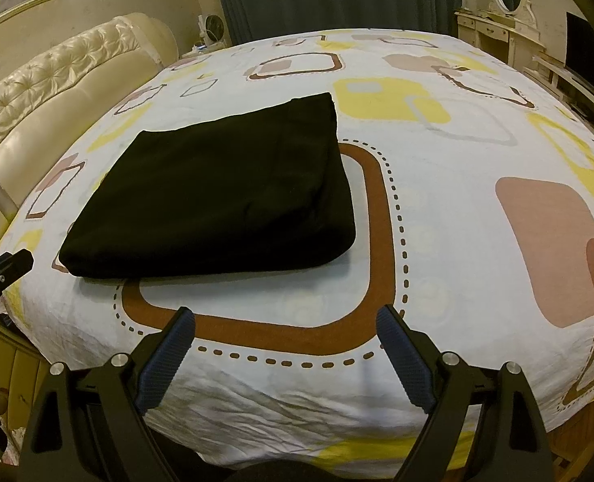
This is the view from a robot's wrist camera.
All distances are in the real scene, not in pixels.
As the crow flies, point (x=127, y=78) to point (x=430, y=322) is 62.0 in.
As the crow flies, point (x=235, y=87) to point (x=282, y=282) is 20.5 in.
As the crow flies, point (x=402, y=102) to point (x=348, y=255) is 11.5 in.
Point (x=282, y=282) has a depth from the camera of 6.8 in.
